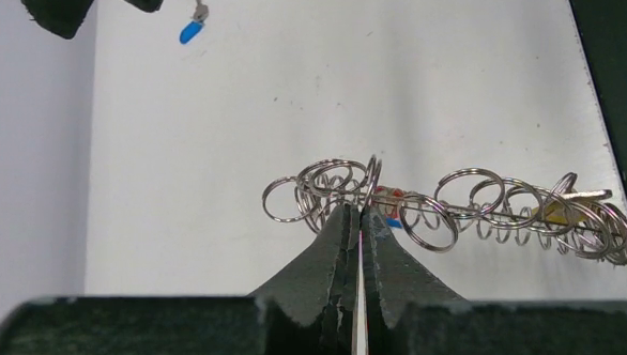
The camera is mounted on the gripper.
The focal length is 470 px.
| estimated 3D distance, point (253, 93) to point (50, 72) | 0.412 m. |
| estimated 3D distance, point (150, 58) to point (199, 31) | 0.115 m. |
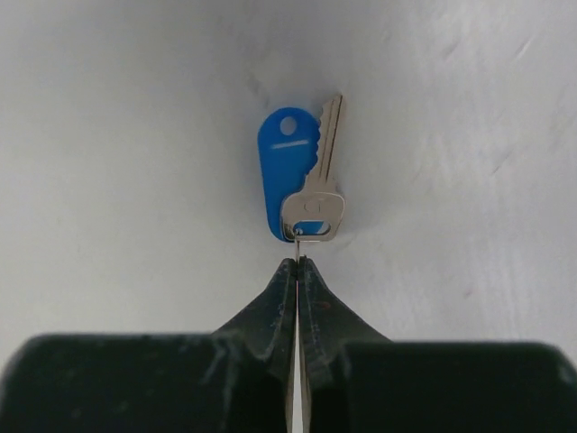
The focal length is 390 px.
| estimated 3D distance, point (471, 313) to point (171, 241) | 0.133 m. |
| estimated 3D distance, point (292, 150) to point (226, 317) | 0.097 m. |
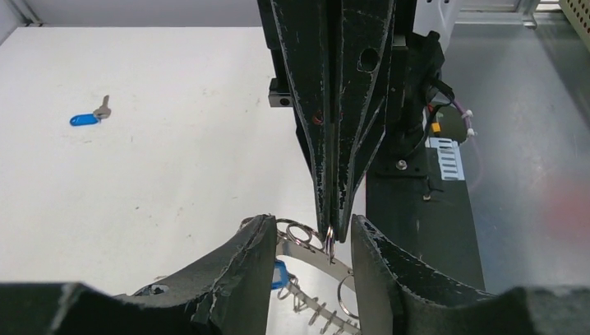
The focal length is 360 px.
| estimated 3D distance, point (573, 183) to point (129, 175) | 0.589 m. |
| estimated 3D distance, point (334, 188) to point (217, 223) | 0.314 m. |
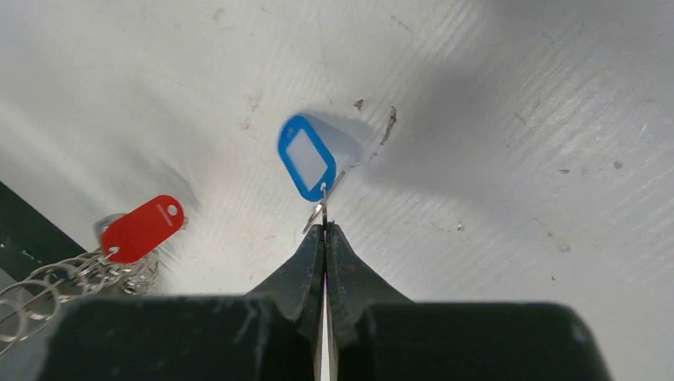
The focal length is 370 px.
| estimated 3D distance, point (442, 34) to point (607, 208) | 0.091 m. |
| estimated 3D distance, point (174, 16) to point (40, 91) | 0.127 m. |
